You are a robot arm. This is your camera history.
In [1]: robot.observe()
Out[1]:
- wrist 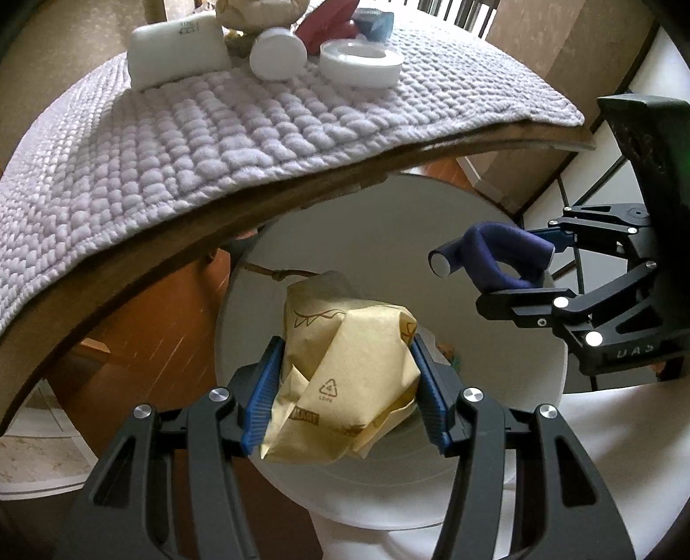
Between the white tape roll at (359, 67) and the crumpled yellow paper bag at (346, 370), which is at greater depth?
the white tape roll
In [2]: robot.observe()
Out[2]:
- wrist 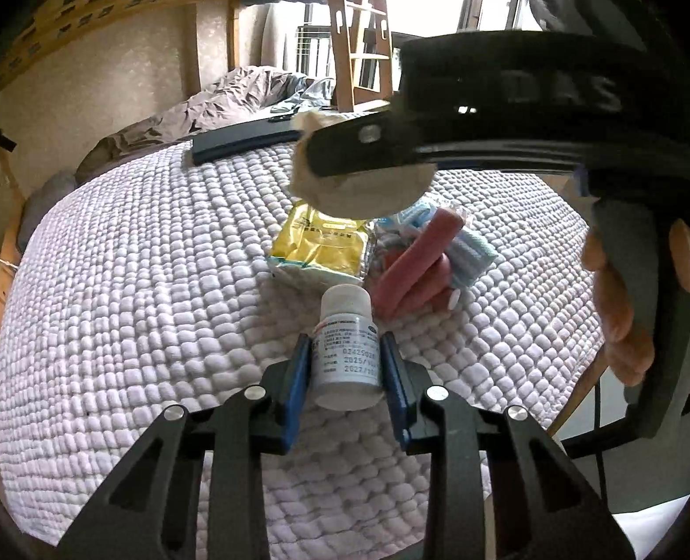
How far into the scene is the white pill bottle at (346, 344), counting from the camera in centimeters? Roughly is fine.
around 10 cm
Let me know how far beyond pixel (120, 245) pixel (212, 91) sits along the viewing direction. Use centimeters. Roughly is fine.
around 119 cm
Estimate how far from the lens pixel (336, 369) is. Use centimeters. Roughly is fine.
around 9 cm
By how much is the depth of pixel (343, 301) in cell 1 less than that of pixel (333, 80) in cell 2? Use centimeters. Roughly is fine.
119 cm
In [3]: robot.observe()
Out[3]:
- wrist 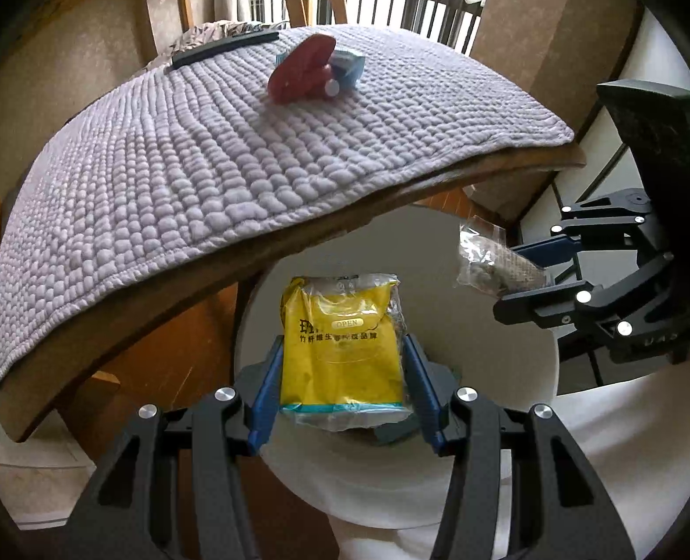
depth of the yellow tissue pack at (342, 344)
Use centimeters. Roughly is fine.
around 10 cm
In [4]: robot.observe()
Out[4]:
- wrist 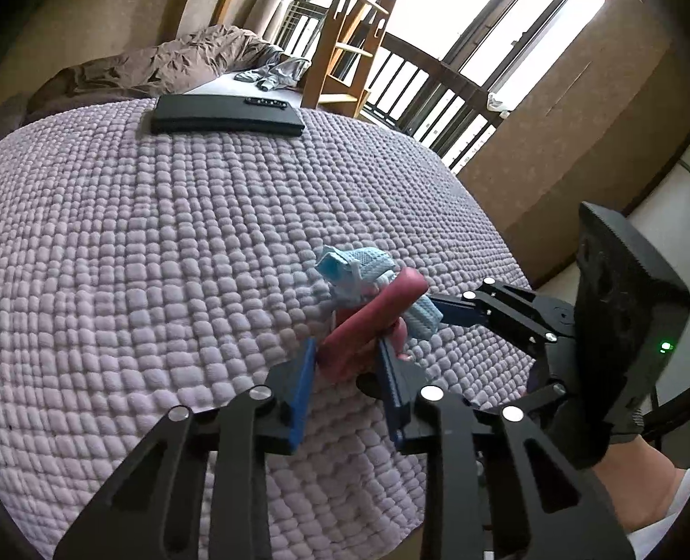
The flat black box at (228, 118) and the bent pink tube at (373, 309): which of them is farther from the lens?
the flat black box
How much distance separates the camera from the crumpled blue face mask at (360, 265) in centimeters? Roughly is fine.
around 13 cm
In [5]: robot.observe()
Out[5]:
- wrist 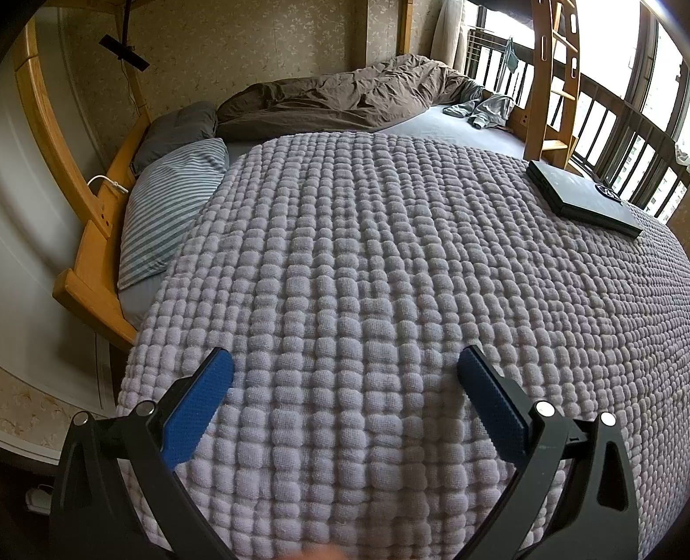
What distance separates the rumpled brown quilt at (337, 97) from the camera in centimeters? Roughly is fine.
around 119 cm
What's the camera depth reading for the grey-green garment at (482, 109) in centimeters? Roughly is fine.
around 121 cm
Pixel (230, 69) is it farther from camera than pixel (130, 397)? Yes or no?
yes
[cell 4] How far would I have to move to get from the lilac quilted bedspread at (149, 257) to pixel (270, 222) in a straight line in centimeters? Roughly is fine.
around 8 cm
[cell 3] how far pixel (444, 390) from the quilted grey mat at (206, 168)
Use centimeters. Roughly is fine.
around 16 cm
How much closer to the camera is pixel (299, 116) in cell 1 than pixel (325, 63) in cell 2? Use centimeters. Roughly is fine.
170 cm
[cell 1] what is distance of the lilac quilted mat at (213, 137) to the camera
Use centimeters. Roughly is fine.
around 9 cm
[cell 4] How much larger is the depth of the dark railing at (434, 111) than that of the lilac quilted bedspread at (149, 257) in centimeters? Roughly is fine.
around 138 cm
